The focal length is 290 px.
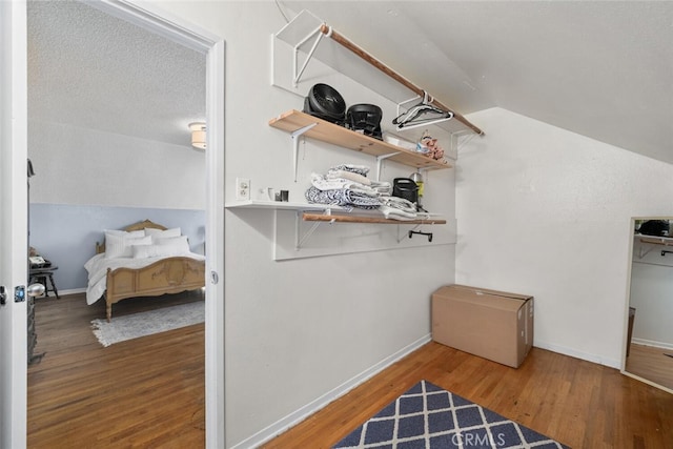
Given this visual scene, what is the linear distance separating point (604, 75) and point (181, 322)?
427 cm

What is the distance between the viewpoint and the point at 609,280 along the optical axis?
2.44 meters

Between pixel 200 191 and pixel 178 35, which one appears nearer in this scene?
pixel 178 35

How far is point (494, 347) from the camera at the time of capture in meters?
2.44

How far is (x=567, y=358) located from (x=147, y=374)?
11.8 feet

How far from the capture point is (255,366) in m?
1.53

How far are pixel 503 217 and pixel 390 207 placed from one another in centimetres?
177

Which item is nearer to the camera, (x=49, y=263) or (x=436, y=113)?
(x=436, y=113)

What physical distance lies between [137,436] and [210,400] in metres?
0.68

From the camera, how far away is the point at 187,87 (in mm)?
2627

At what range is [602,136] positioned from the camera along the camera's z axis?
7.52ft

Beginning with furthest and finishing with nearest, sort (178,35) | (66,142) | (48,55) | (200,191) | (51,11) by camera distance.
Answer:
(200,191)
(66,142)
(48,55)
(51,11)
(178,35)

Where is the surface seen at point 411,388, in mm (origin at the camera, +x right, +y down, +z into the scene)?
(546, 1190, 2080)

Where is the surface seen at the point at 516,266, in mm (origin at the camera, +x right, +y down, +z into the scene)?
(1820, 424, 2893)

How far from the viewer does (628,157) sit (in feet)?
7.67

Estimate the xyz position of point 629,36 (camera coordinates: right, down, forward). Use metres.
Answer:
(1.14, -0.73, 1.12)

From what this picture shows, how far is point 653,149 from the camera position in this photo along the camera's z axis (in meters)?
2.06

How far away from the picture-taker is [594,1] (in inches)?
40.5

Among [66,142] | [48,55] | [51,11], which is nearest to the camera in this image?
[51,11]

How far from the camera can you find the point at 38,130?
3787mm

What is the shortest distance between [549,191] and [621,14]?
77.8 inches

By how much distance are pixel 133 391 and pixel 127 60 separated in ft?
7.98
